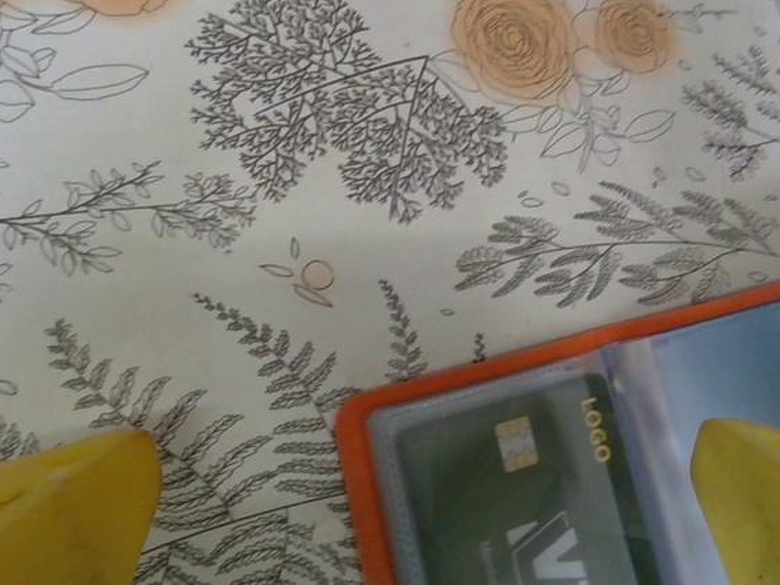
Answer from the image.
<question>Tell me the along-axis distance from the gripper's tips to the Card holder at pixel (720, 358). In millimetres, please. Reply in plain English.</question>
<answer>Ignoring sideways offset, the Card holder at pixel (720, 358) is ahead of the fingertips along the gripper's pointing direction by 47 mm.</answer>
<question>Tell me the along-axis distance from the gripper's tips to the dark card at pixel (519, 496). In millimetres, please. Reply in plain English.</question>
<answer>Ignoring sideways offset, the dark card at pixel (519, 496) is ahead of the fingertips along the gripper's pointing direction by 18 mm.</answer>
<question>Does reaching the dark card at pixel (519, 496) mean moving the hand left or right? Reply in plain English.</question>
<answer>The dark card at pixel (519, 496) lies to the gripper's right.</answer>
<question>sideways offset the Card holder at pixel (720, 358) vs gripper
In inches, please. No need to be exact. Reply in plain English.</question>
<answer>Taken left-right from the claw, the Card holder at pixel (720, 358) is located 3 in to the right.</answer>
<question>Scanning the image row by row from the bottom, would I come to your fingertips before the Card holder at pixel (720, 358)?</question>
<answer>Yes.</answer>
